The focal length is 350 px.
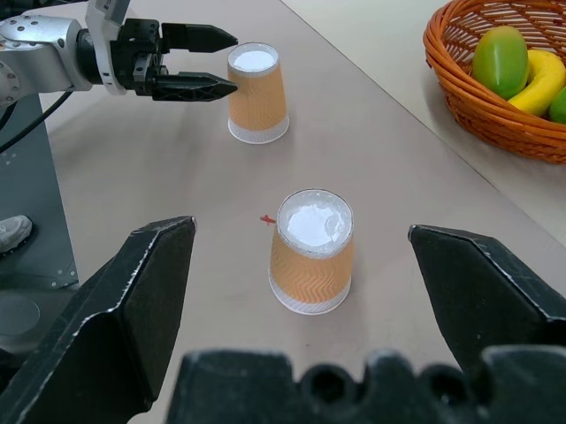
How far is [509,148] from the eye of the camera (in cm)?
36.7

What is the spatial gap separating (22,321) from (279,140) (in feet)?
1.186

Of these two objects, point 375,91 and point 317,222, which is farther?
point 375,91

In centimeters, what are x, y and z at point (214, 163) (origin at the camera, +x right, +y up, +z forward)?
(-7.0, 5.0, 38.1)

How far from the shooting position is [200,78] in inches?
12.43

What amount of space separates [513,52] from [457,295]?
393 mm

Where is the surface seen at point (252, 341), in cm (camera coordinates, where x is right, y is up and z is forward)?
(-2.1, -10.2, 27.2)

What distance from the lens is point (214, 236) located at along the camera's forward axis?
32.7cm

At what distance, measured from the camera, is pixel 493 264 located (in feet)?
0.226

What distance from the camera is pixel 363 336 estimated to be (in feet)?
0.888

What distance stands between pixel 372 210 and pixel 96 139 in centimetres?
32.2

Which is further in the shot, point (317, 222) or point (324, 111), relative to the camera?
point (324, 111)

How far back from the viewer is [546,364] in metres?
0.052

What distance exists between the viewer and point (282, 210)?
23.2cm

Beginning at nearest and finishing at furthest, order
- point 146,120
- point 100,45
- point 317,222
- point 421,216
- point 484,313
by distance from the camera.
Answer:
point 484,313
point 317,222
point 100,45
point 421,216
point 146,120

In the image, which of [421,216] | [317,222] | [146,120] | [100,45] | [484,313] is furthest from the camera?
[146,120]

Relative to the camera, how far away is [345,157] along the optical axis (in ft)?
1.249

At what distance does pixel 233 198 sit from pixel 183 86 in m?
0.114

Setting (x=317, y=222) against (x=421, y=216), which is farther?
(x=421, y=216)

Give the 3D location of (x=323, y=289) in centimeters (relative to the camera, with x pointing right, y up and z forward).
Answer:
(3.1, -5.6, 24.7)

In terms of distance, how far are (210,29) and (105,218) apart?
22.0cm

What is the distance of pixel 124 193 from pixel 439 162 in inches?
13.07

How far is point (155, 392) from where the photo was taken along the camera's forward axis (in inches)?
2.74
